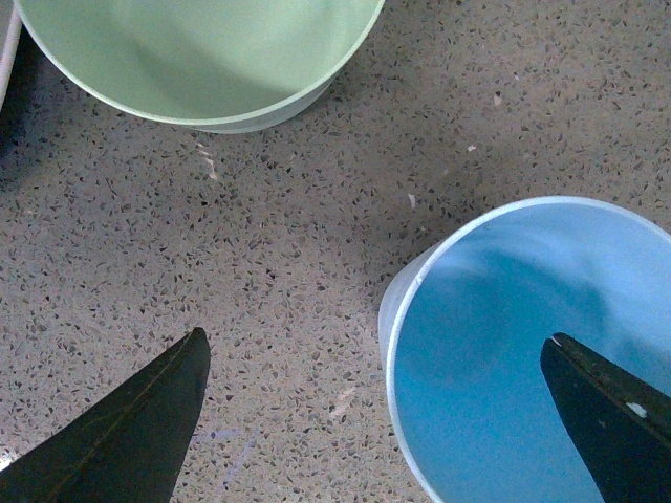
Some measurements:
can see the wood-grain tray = no
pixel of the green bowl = (199, 51)
